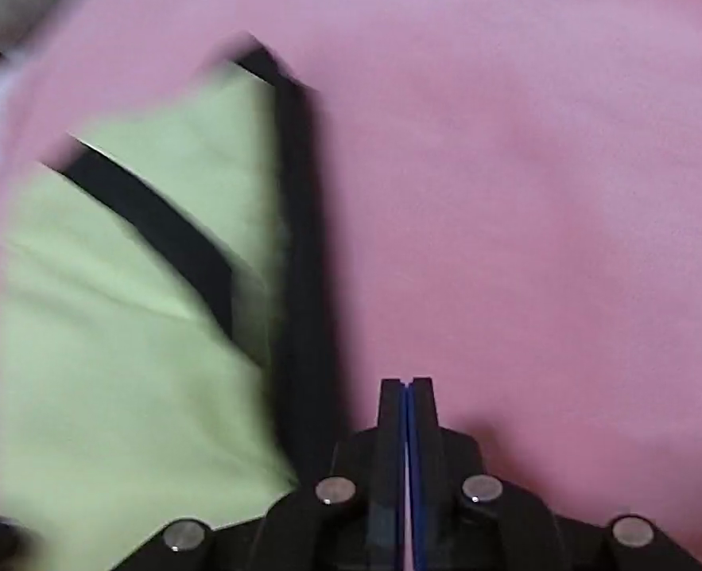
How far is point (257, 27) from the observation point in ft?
0.877

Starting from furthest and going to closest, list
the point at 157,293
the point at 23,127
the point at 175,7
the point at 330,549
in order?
the point at 23,127
the point at 175,7
the point at 157,293
the point at 330,549

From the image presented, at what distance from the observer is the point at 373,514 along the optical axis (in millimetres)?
67

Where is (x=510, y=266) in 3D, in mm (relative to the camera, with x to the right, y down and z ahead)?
(45, -5, 132)

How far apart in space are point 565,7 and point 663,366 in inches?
5.29

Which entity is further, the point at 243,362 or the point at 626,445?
the point at 243,362

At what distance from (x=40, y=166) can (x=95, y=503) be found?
1.431 ft

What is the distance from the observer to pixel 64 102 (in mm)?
526

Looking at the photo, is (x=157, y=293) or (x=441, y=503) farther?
(x=157, y=293)

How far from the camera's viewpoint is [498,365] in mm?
125

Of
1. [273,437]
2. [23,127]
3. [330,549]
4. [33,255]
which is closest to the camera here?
[330,549]

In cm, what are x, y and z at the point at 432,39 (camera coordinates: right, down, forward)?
(3.1, -10.0, 17.9)

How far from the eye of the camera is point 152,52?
378 millimetres

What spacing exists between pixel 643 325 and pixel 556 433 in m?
0.035

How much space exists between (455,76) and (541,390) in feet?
0.380

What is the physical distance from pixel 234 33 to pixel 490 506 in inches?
12.26

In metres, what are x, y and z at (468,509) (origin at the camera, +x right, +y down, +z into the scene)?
(0.016, 0.033, 0.065)

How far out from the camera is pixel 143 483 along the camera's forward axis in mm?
179

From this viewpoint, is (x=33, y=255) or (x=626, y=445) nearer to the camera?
(x=626, y=445)

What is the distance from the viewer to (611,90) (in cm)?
13.0

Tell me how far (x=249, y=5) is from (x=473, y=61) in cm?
20.4

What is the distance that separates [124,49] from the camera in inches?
17.67

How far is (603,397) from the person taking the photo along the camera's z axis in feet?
0.350
